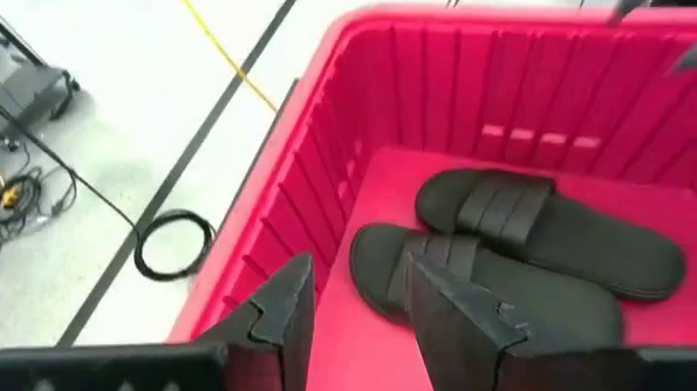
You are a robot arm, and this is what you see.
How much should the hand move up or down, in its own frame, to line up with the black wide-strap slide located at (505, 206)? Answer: You'd move 0.086 m down.
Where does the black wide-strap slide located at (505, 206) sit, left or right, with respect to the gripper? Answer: That's right.
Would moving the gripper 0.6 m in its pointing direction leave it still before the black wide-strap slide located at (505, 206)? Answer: nope
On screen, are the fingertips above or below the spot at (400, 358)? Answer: The fingertips appear above the spot at (400, 358) in the photo.
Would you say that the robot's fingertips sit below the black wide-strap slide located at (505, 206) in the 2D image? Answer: Yep.
